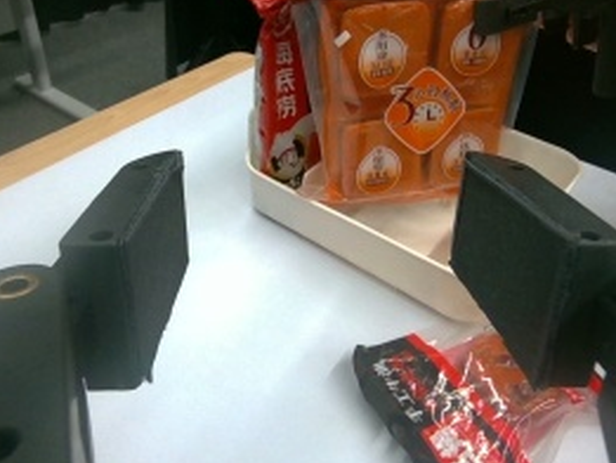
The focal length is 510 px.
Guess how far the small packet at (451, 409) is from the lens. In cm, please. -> 31.4
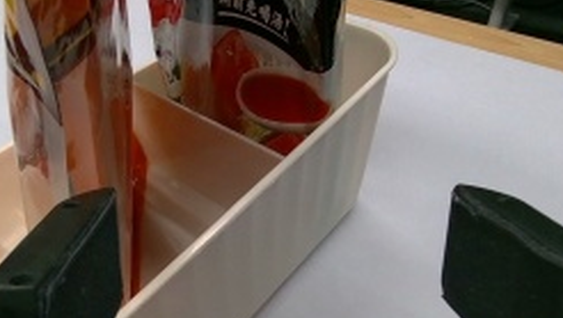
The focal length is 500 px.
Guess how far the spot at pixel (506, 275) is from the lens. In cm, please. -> 8.1
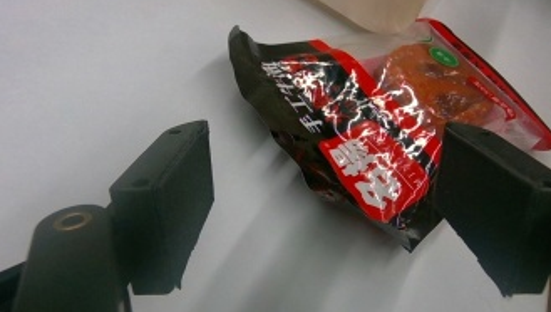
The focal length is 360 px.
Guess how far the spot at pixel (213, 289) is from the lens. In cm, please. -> 11.8
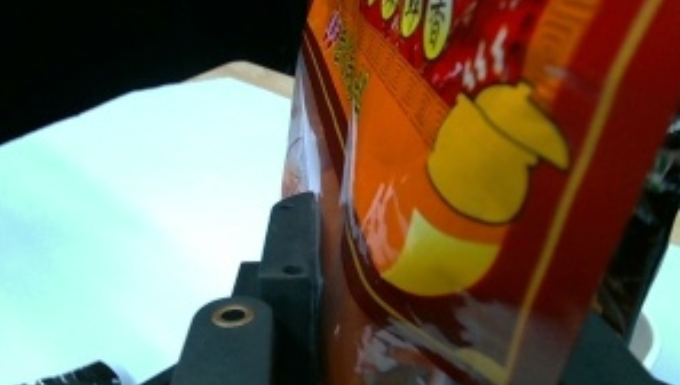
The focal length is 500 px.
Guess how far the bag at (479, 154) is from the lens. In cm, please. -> 4.8
